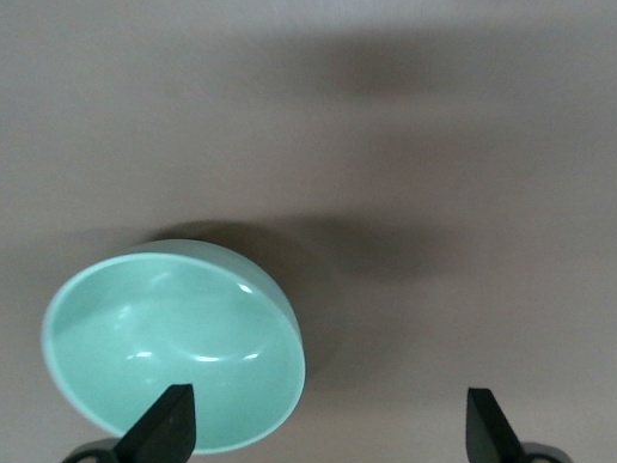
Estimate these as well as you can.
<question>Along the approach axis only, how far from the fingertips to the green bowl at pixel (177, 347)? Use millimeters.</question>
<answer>About 129 mm.</answer>
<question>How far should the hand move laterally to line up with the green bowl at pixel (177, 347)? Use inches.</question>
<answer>It's 4 in left.</answer>
